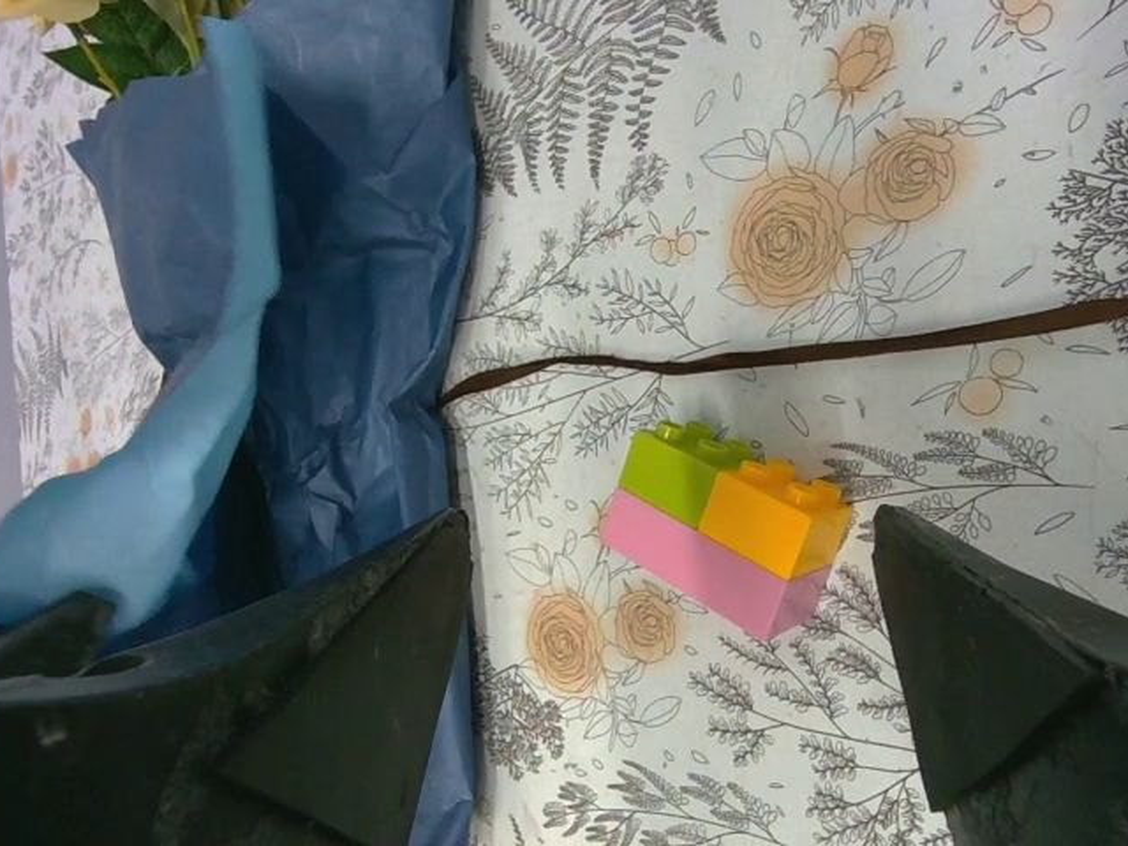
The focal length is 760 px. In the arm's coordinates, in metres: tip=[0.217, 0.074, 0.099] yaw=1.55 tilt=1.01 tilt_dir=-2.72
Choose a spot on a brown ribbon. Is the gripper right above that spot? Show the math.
Brown ribbon: pixel (1090, 312)
Where the gripper would land: (831, 496)
Offset right in the picture ≈ 0.063 m
Offset up in the picture ≈ 0.046 m
Picture right, in the arm's axes = (cos(yaw), sin(yaw)) = (cos(1.55), sin(1.55)) = (0.021, 1.000)
Picture up, in the arm's axes = (-sin(yaw), cos(yaw)) = (-1.000, 0.021)
Move = offset right × picture right + offset up × picture up = 0.063 × (0.021, 1.000) + 0.046 × (-1.000, 0.021) = (-0.045, 0.064) m
Goal = tip + move = (0.217, 0.074) + (-0.045, 0.064) = (0.172, 0.138) m
Length of the move = √((-0.045)² + 0.064²) = 0.078 m
Lined up (within 0.02 m)? 0.078 ≥ 0.02, so no
